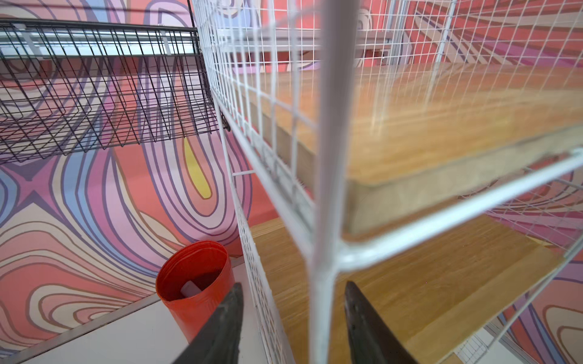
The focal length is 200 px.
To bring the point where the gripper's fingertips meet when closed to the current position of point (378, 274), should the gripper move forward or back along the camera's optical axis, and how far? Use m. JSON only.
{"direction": "forward", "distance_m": 0.109}

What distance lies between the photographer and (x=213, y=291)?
1.002ft

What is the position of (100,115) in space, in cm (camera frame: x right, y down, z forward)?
(-29.7, -9.1, 31.2)

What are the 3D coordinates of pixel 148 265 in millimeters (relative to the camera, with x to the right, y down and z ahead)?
(-315, 178, 443)

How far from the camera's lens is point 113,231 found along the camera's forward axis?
385mm

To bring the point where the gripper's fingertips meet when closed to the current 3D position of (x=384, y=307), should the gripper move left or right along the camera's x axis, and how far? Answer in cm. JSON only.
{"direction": "right", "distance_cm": 8.1}

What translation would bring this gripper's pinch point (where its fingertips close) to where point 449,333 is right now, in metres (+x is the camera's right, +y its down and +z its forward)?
(0.124, 0.064, 0.066)

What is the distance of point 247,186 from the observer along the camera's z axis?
482 millimetres

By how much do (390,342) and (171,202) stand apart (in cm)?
45.1

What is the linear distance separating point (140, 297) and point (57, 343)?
13.5cm

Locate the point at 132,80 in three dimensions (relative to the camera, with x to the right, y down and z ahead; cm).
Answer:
(-24.7, -14.0, 31.1)

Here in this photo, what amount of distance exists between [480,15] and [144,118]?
1.894 feet

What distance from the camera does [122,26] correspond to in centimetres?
25.1

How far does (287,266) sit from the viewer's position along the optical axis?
215mm

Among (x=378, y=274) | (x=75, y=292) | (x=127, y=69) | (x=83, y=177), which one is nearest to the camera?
(x=378, y=274)

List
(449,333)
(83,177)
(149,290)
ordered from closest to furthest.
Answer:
(449,333) → (83,177) → (149,290)

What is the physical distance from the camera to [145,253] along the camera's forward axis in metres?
0.430

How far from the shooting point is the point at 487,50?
1.101 ft

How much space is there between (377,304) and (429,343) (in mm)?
41

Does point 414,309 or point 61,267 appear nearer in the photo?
point 414,309

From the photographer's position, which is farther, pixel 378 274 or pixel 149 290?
pixel 149 290

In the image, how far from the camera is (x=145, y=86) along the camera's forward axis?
322 mm

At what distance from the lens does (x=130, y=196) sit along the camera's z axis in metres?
0.376

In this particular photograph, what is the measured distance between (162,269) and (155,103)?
25.4 centimetres

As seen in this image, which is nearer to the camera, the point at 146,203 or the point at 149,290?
the point at 146,203

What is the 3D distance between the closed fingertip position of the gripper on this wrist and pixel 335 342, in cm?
10.0

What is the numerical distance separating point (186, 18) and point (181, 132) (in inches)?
6.65
